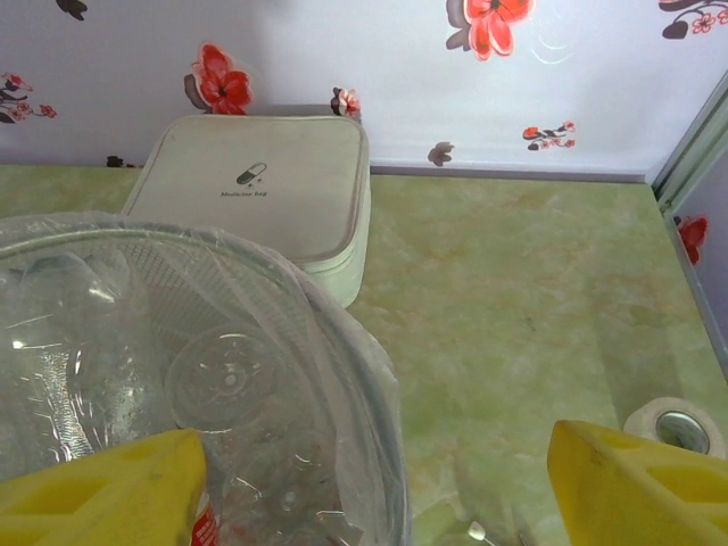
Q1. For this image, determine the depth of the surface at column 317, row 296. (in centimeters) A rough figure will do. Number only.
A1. 18

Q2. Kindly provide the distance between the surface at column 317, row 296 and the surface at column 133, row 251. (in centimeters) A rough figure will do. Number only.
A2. 9

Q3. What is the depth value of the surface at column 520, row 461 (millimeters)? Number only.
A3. 401

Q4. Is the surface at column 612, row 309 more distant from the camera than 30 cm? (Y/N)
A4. Y

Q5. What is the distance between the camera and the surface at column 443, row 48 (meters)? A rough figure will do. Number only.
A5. 0.49

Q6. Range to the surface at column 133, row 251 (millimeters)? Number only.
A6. 194

